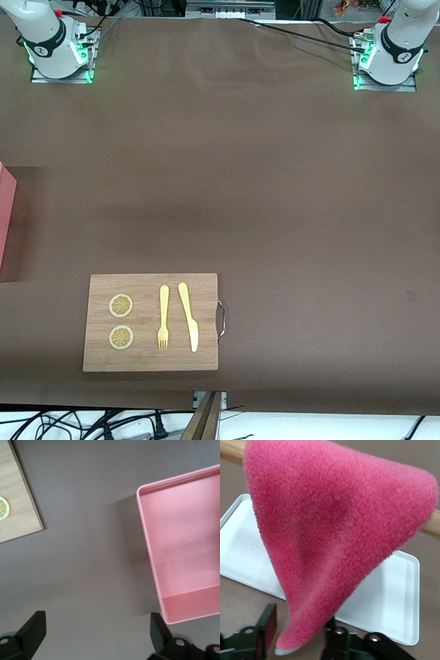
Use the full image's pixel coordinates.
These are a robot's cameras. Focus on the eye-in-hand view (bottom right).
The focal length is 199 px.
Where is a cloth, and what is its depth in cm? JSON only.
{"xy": [336, 531], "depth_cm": 10.2}
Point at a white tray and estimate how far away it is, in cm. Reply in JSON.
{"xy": [231, 549], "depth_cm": 21.5}
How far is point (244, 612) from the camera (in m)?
0.185
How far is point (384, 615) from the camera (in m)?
0.206
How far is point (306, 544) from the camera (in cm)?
11.7
